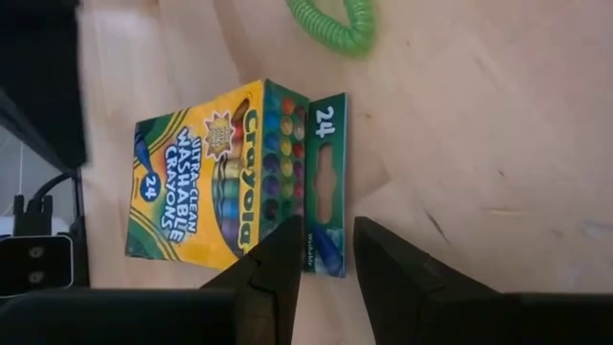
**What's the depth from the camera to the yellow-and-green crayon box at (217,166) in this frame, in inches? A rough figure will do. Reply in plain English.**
The distance from the camera to the yellow-and-green crayon box at (217,166) is 5 in.

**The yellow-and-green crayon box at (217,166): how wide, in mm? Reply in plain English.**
The real width of the yellow-and-green crayon box at (217,166) is roughly 66 mm.

